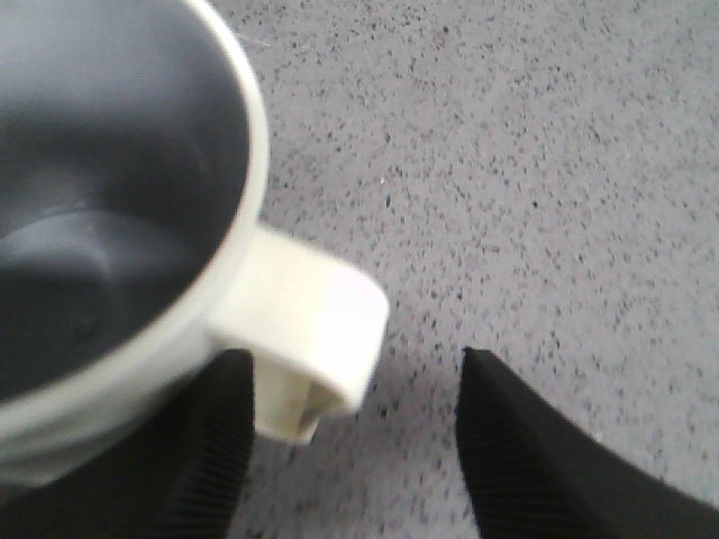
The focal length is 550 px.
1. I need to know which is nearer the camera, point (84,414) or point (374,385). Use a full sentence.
Of point (84,414) and point (374,385), the camera is closer to point (84,414).
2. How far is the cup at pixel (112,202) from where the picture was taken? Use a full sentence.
The distance between the lens and the cup at pixel (112,202) is 165 millimeters.
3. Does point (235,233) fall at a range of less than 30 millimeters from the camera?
no
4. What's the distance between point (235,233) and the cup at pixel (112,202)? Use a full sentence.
From point (235,233) to the cup at pixel (112,202) it is 105 millimeters.
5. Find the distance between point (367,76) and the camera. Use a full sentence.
From where the picture was taken, point (367,76) is about 223 millimeters away.
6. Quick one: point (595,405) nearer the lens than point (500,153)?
yes
